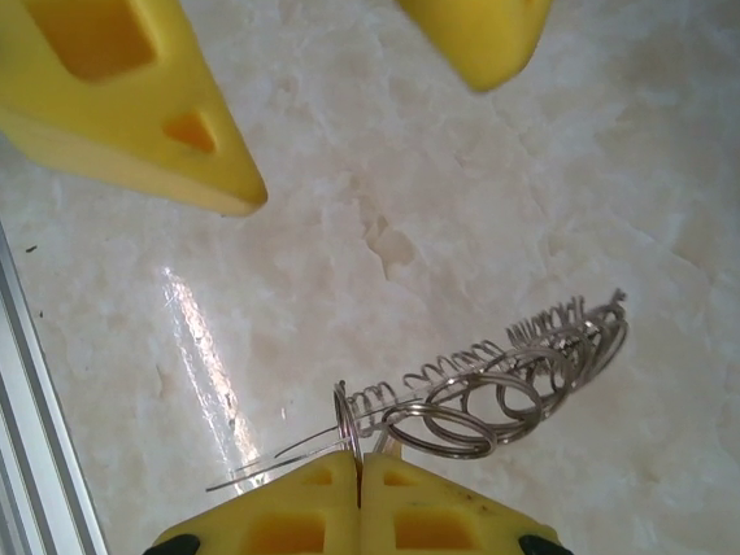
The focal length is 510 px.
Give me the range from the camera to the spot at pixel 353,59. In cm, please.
38.3 cm

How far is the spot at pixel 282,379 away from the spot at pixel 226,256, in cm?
10.0 cm

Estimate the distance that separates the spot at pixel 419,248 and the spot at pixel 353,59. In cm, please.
15.3 cm

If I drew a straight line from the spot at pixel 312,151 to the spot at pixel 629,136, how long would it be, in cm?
21.9 cm

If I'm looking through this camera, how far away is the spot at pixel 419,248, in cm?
35.5 cm

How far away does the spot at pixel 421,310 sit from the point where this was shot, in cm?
34.9 cm

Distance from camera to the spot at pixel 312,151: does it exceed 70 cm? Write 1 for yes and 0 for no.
0

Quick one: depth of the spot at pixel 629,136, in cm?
34.6 cm

